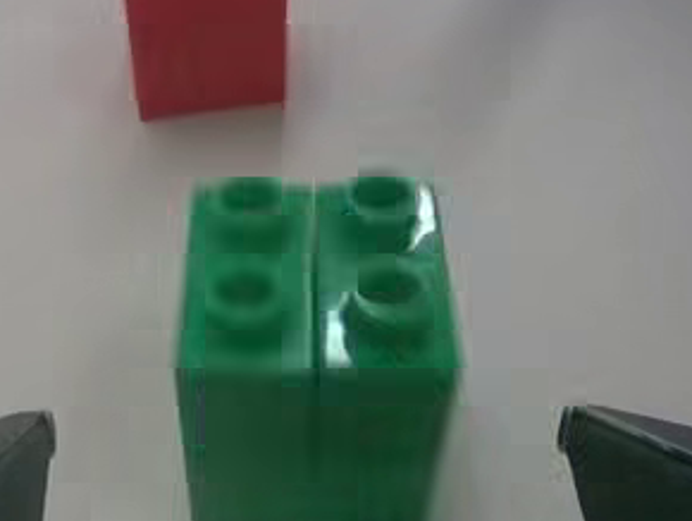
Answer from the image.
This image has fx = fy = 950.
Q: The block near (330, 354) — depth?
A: Looking through the camera, the block near (330, 354) is about 10.0 cm away.
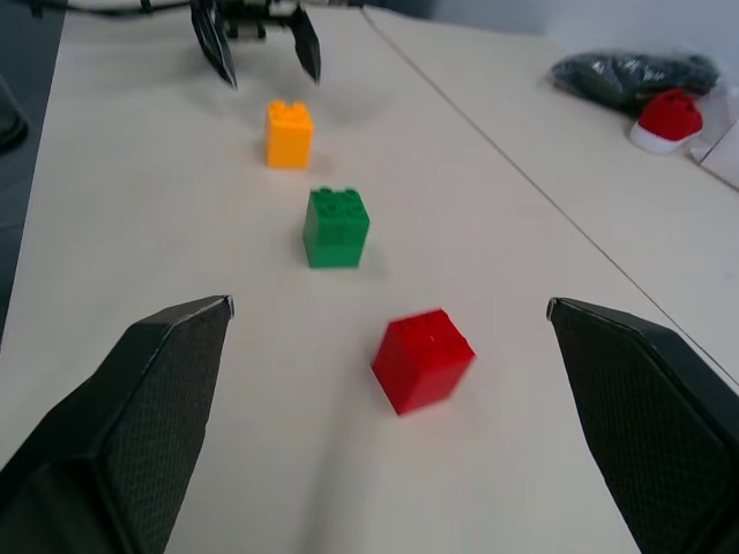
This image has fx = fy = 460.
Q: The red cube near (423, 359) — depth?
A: Looking through the camera, the red cube near (423, 359) is about 19.7 cm away.
